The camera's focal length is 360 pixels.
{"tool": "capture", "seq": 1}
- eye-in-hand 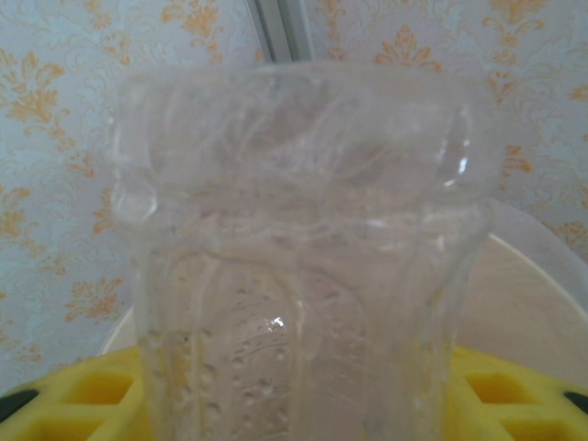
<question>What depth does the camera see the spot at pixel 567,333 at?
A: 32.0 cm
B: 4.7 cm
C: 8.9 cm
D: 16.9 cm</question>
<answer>D: 16.9 cm</answer>
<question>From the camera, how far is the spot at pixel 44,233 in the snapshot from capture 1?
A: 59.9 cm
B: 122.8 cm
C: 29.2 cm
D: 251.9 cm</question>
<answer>C: 29.2 cm</answer>
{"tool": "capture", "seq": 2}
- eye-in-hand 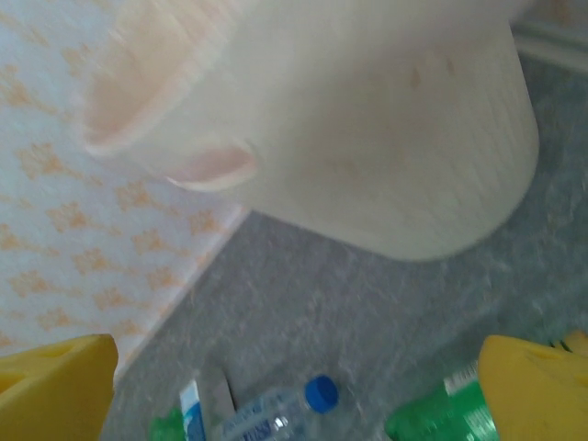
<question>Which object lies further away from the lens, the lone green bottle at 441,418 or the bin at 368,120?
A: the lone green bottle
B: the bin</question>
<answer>A: the lone green bottle</answer>
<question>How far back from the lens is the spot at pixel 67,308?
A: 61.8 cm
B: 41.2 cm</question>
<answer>A: 61.8 cm</answer>
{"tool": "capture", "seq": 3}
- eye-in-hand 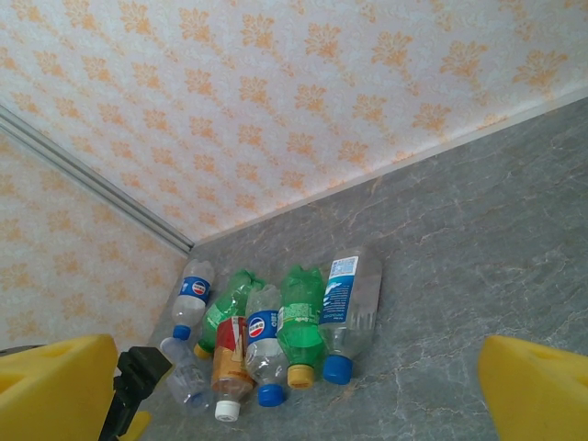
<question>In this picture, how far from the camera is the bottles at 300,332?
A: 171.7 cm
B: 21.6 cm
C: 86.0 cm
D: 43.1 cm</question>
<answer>D: 43.1 cm</answer>
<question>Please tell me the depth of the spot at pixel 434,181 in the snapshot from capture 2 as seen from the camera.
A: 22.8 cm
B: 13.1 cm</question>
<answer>A: 22.8 cm</answer>
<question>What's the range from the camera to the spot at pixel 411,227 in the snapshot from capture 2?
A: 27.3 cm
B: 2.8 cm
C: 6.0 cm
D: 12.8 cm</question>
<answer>A: 27.3 cm</answer>
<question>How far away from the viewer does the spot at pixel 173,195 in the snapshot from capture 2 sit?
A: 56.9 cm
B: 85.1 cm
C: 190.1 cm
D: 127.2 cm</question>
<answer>A: 56.9 cm</answer>
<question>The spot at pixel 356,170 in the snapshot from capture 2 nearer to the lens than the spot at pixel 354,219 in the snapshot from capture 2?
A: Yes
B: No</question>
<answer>A: Yes</answer>
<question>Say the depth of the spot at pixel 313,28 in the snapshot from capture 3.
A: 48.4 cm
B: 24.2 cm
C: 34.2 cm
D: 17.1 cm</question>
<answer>A: 48.4 cm</answer>
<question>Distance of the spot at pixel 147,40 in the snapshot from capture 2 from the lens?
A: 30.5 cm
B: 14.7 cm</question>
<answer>A: 30.5 cm</answer>
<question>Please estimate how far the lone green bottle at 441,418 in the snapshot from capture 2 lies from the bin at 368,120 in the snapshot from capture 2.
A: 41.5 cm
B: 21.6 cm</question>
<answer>B: 21.6 cm</answer>
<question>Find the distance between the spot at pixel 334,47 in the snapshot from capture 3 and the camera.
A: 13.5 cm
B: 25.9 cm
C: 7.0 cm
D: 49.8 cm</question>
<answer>D: 49.8 cm</answer>
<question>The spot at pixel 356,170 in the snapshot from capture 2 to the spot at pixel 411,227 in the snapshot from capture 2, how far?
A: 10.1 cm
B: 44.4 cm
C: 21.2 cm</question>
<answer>A: 10.1 cm</answer>
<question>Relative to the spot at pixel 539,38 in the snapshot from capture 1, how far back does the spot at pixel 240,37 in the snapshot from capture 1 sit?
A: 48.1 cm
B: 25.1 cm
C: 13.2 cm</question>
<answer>C: 13.2 cm</answer>
